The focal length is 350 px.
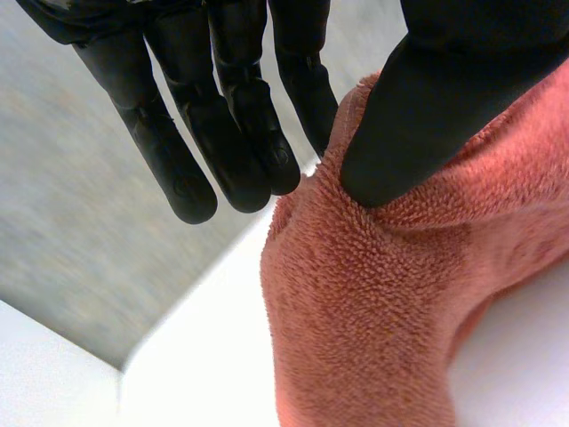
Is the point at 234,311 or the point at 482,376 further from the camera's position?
the point at 234,311

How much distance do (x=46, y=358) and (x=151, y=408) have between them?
198mm

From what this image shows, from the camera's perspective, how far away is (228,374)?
45.5 cm

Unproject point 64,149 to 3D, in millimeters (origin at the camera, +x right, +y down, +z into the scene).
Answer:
(-378, -114, 592)

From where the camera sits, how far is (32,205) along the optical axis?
588 millimetres

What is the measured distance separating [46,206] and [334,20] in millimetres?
675

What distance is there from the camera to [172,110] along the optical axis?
650 mm

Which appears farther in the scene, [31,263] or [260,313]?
[31,263]

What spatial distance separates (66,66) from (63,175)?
0.594 feet

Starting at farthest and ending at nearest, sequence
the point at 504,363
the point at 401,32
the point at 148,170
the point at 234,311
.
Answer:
1. the point at 401,32
2. the point at 148,170
3. the point at 234,311
4. the point at 504,363

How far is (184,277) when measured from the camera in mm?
717

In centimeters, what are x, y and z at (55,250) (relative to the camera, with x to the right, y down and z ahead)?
(-40.8, 6.0, 61.4)

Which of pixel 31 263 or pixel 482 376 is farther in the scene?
pixel 31 263

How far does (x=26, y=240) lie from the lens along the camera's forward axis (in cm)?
59.4

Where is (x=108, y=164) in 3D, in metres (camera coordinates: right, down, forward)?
(-0.317, -0.094, 0.623)

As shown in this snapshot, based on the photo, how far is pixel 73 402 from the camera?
0.520 metres

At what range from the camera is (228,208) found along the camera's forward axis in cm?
72.8

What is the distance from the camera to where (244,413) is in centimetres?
39.0

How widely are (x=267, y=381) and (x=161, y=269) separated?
38.2 cm

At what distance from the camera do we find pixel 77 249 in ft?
2.062

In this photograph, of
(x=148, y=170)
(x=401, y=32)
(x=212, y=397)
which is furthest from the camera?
(x=401, y=32)

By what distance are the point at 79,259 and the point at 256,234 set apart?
331 millimetres

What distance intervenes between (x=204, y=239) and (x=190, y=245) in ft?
0.102
